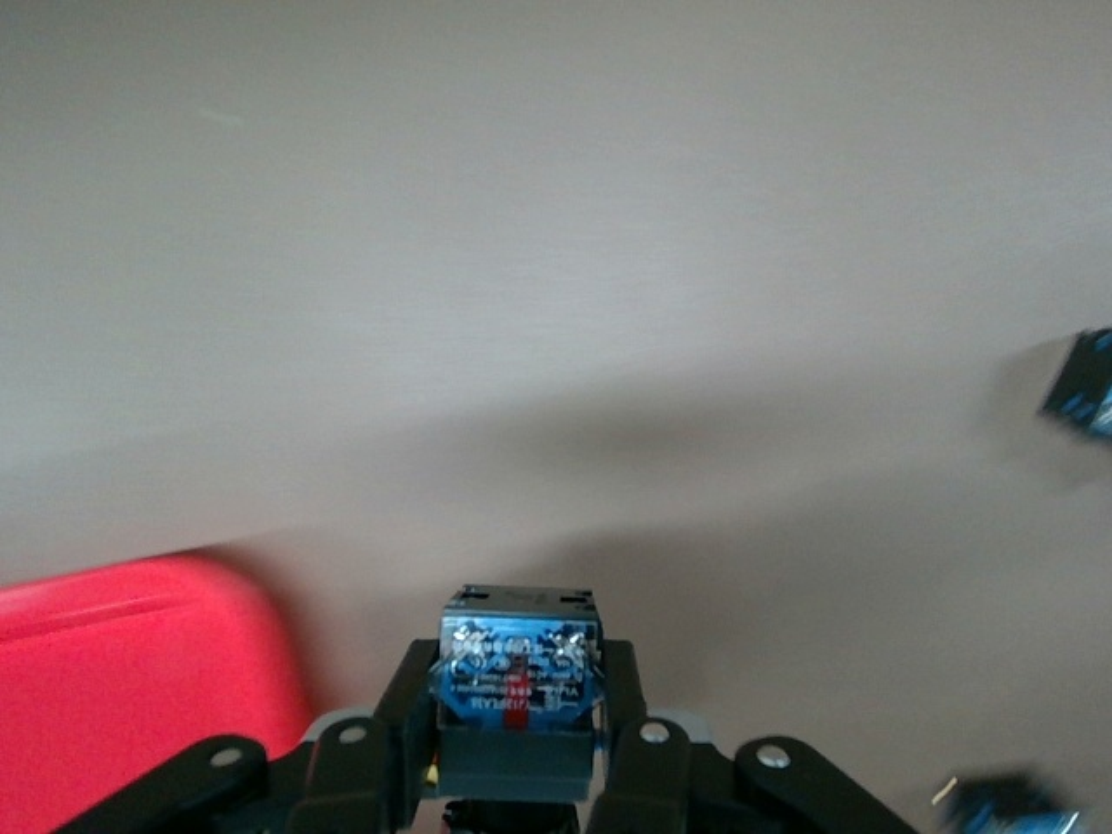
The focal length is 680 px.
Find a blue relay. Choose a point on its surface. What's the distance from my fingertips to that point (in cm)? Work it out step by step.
Where the fingertips would meet: at (519, 679), depth ≈ 16.4 cm
Blue relay: at (518, 664), depth ≈ 13.8 cm
Ahead = object depth − fingertip depth = 13.8 − 16.4 = -2.6 cm
Right of the fingertips ≈ 0.2 cm
Down from the fingertips ≈ -1.3 cm
Total distance = √(ahead² + right² + down²) = √((-2.6)² + 0.2² + (-1.3)²) = 2.9 cm
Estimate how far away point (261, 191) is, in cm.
24.0
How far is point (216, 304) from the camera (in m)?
0.24
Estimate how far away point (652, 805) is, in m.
0.09
